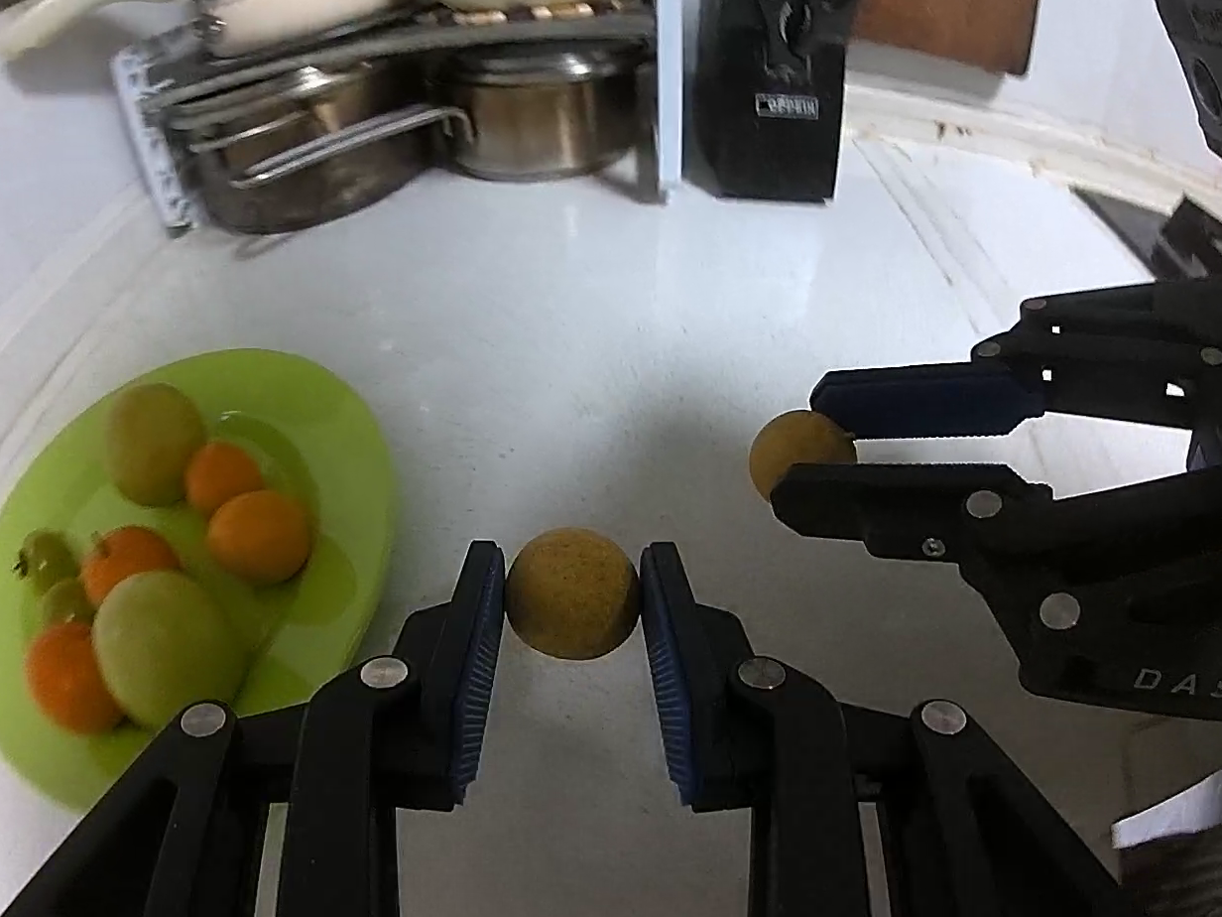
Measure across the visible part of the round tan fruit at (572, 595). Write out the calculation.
Physical size: about 2.6 cm
Edge pixels: (572, 528), (572, 660)
Size in pixels = 660 - 528 = 132 px
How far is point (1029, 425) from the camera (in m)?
0.230
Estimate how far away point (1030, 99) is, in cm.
43.3
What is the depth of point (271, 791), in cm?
6.3
